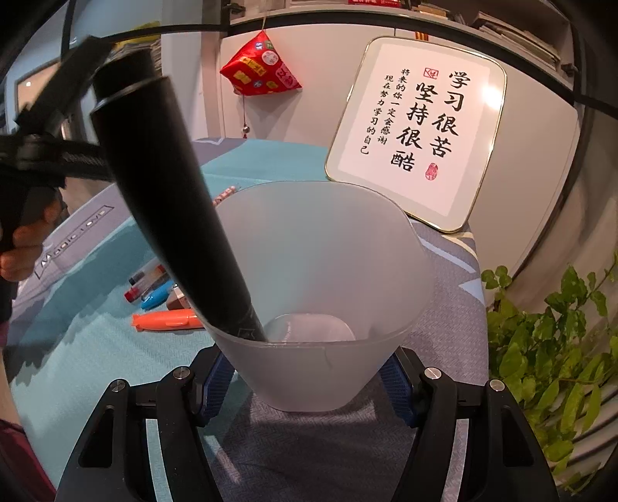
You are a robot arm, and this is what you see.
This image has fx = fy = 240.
From where this photo was taken, how far away is the frosted translucent plastic cup seen at [328, 270]? Roughly is fine. 13 cm
The red fabric pouch seen at [261, 72] is how far from the camera? Roughly is fine. 42 cm
ok so the orange marker seen at [166, 321] and the surface at [268, 425], which one is further away from the camera in this shot The orange marker seen at [166, 321]
Which sits closer to the camera, the surface at [459, 116] or the surface at [225, 338], in this frame? The surface at [225, 338]
distance from camera to the white gold-rimmed calligraphy board seen at [417, 131]? Roughly is fine. 22 cm
Give the 3D distance separating the frosted translucent plastic cup seen at [328, 270] and the surface at [225, 338]. Roughly is fine. 8 cm
